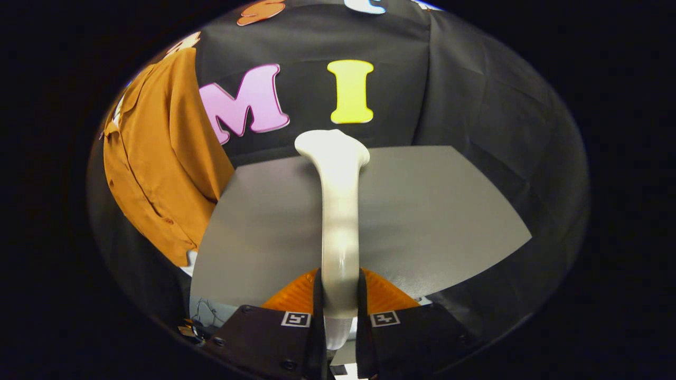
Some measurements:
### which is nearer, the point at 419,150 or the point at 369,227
The point at 369,227.

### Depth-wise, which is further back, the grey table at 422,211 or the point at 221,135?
The point at 221,135.

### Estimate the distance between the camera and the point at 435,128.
646 mm.

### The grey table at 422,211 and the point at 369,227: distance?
80 mm.

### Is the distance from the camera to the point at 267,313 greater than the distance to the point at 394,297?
No.

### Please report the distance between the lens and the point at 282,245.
193 mm.

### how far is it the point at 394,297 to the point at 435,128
808 mm.

